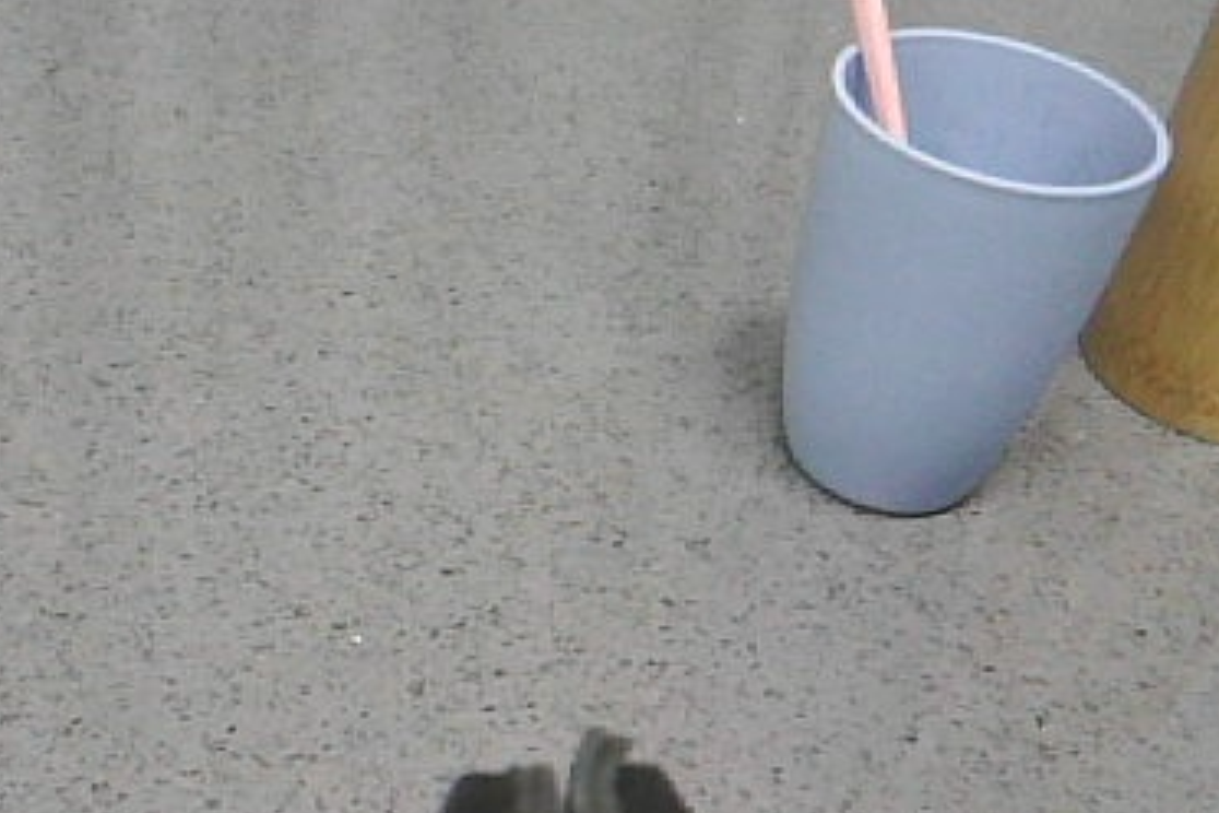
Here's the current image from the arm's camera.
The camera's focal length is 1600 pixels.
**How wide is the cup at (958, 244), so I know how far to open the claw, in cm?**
6.8cm.

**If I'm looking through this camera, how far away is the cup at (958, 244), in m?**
0.355m.

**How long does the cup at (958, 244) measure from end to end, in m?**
0.119m.

